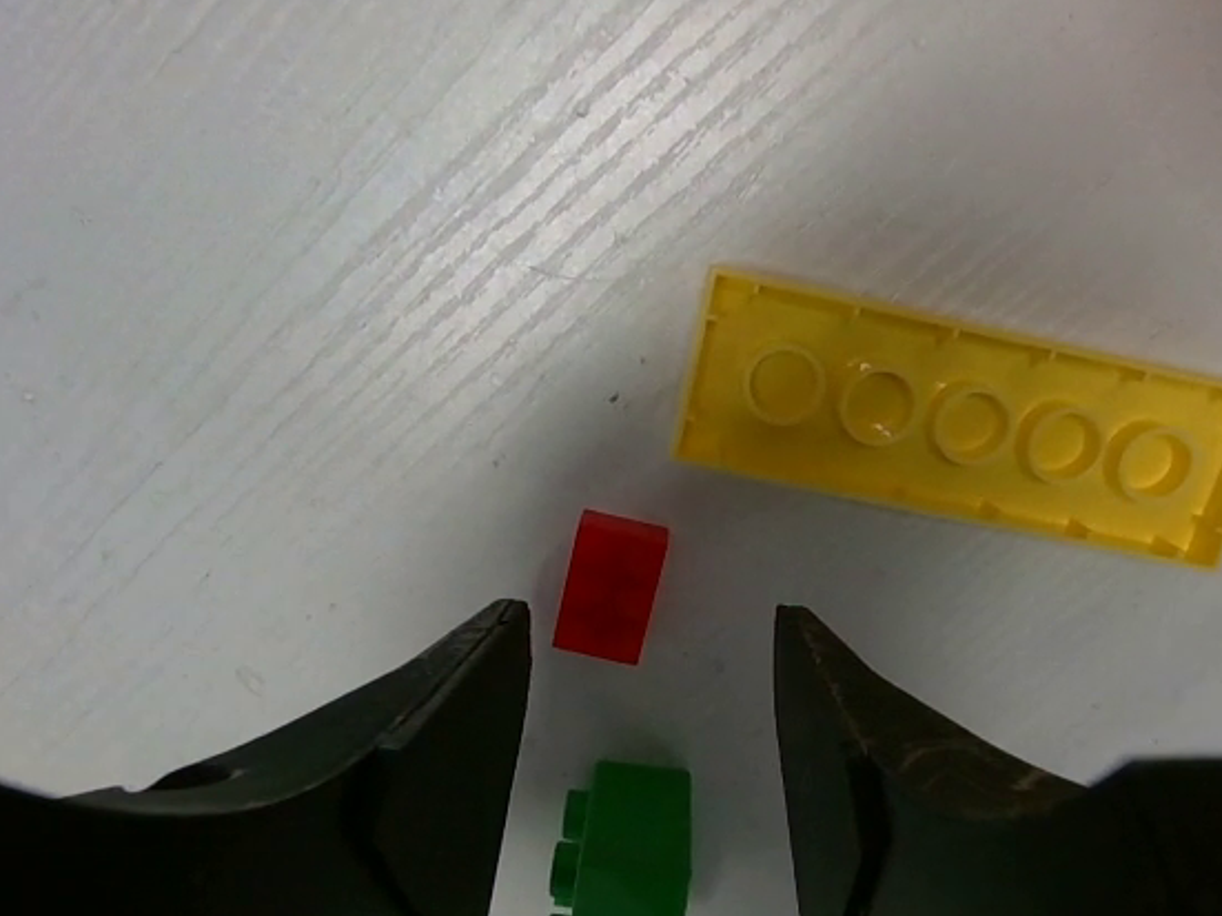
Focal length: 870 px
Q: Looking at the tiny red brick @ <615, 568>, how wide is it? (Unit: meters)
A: ~0.016 meters.
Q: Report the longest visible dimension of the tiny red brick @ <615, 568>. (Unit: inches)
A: ~1.0 inches.
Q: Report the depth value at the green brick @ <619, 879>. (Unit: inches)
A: ~5.7 inches.
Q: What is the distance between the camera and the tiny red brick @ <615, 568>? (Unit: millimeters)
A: ~153 millimeters.
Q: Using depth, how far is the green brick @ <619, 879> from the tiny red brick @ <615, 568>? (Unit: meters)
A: ~0.052 meters.
